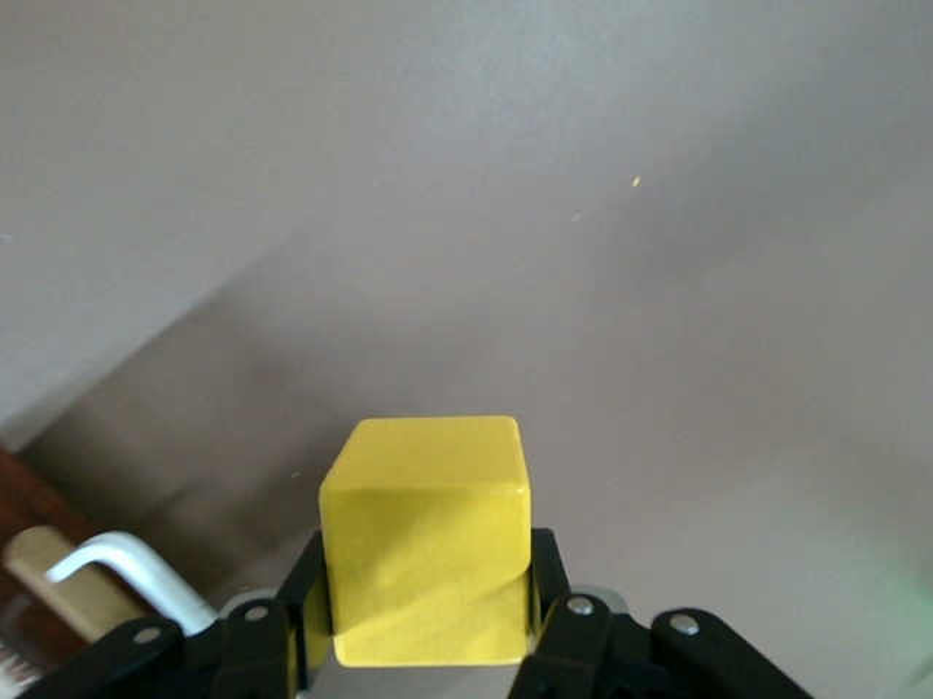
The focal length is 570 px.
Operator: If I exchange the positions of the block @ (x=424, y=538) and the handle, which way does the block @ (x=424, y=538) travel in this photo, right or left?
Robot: Left
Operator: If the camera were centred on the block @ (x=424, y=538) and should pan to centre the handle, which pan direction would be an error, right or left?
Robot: Right
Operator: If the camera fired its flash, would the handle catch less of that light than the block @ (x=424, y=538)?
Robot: Yes
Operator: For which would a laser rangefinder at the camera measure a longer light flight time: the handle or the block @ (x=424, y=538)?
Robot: The handle
